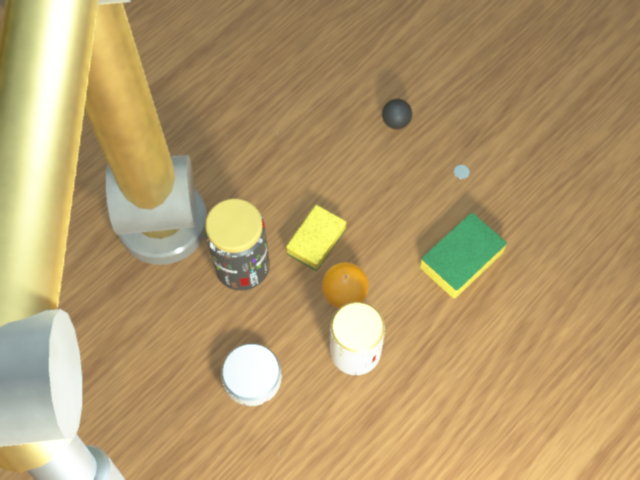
the surface at (x=342, y=271) camera range (feet) = 4.4
the ball at (x=397, y=114) depth (from camera) (feet) = 4.8
the sponge at (x=316, y=237)–the can at (x=251, y=374) distance (feet) = 0.8
the can at (x=251, y=374) depth value (feet) = 4.2
the surface at (x=486, y=228) camera depth (feet) = 4.6
camera range to the sponge at (x=316, y=237) (feet) = 4.6
